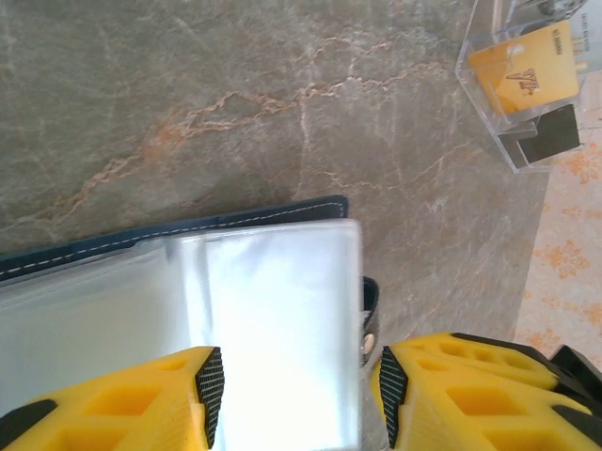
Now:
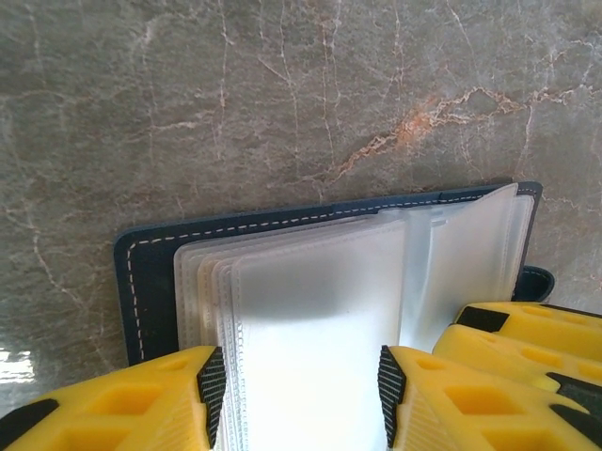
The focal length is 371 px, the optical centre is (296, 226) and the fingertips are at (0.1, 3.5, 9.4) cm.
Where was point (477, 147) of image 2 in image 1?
[249, 150]
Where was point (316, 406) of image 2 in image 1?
out of view
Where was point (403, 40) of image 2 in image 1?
[116, 53]
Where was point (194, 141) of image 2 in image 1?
out of view
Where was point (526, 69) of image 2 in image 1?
[284, 68]
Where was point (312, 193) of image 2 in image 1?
[39, 234]
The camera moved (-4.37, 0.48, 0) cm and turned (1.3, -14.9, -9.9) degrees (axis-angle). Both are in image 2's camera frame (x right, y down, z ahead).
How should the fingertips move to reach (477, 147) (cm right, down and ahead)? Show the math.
In image 1: (249, 150)
Lens distortion: small
With the camera's turn undone = (249, 150) rotated by (-1.3, 14.9, 9.9) degrees = (359, 160)
Parallax in x = 359 - 477 = -118 px
Pixels from centre = 359 - 296 = 63 px
Depth = (focal length × move right - pixels from centre × move ahead) / parallax = (371 × (-4.37) - 63 × 0) / (-118) = (-1621.27 - 0) / (-118) = -1621.27 / (-118) = 13.7 cm
Right of the camera = (x - centre x) × depth / focal length = (477 - 296) × 13.7 / 371 = 6.7 cm
Down from the camera = (y - centre y) × depth / focal length = (147 - 226) × 13.7 / 371 = -2.9 cm
Offset = (right, down, depth) - fingertips = (6.7, -2.9, 13.7) - (0.1, 3.5, 9.4) = (6.6, -6.4, 4.3) cm
If I closed now, would that point be between the fingertips? no
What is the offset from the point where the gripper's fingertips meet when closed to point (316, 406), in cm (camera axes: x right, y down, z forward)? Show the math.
In image 1: out of view, so can't triangulate
Depth by eye ≈ 12.0 cm
Right of the camera = (x - centre x) × depth / focal length = (316 - 296) × 12.0 / 371 = 0.6 cm
Down from the camera = (y - centre y) × depth / focal length = (406 - 226) × 12.0 / 371 = 5.8 cm
Offset = (right, down, depth) - fingertips = (0.6, 5.8, 12.0) - (0.1, 3.5, 9.4) = (0.5, 2.3, 2.6) cm
If I closed now, would that point be between the fingertips? no
